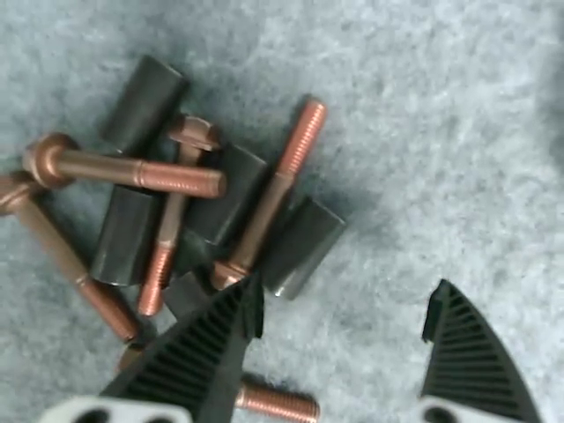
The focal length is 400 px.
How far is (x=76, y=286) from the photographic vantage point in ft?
0.472

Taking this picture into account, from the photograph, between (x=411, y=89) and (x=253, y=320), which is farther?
(x=411, y=89)

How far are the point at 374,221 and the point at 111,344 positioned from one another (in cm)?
10.8

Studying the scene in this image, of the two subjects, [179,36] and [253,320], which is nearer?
[253,320]

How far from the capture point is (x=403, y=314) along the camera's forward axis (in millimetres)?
143

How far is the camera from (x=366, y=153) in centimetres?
14.1

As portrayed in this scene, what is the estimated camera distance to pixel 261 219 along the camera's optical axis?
5.37 inches

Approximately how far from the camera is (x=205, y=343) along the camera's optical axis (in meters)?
0.094

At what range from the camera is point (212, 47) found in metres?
0.142

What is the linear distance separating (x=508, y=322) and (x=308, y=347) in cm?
7.1

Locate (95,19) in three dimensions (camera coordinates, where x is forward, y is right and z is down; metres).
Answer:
(0.144, -0.071, -0.069)

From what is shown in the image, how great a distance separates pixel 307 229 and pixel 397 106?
2.13 inches

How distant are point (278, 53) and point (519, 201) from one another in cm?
9.9

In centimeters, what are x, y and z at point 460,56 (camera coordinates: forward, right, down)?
(13.8, 5.8, -5.3)

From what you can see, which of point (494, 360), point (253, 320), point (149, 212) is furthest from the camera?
point (149, 212)

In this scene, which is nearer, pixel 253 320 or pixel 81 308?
pixel 253 320

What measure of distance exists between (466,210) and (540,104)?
1.72 inches

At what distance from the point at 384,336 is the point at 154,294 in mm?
84

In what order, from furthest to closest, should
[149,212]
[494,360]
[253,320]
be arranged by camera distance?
[149,212] → [253,320] → [494,360]

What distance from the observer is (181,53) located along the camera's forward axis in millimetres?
143

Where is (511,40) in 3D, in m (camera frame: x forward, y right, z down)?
(0.137, 0.075, -0.059)

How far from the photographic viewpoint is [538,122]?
0.137 meters

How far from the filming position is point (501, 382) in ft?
0.267
